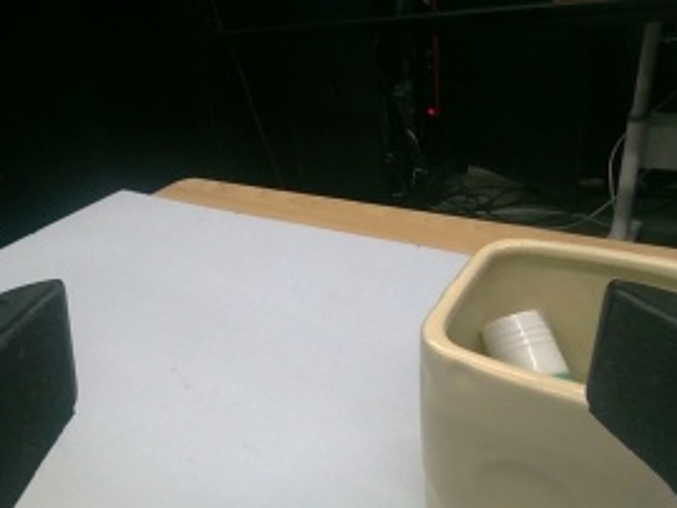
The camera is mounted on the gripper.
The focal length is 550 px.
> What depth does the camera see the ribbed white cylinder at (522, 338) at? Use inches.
Relative to the camera, the ribbed white cylinder at (522, 338) sits at a depth of 8.4 inches.
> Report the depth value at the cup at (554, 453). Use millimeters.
From the lens, the cup at (554, 453) is about 157 millimeters away.
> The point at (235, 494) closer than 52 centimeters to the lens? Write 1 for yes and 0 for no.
1
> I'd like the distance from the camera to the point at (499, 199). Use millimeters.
The point at (499, 199) appears at a camera distance of 2061 millimeters.
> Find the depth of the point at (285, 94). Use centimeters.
From where the picture was taken, the point at (285, 94) is about 143.0 centimeters away.
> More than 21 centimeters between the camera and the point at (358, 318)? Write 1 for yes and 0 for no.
1
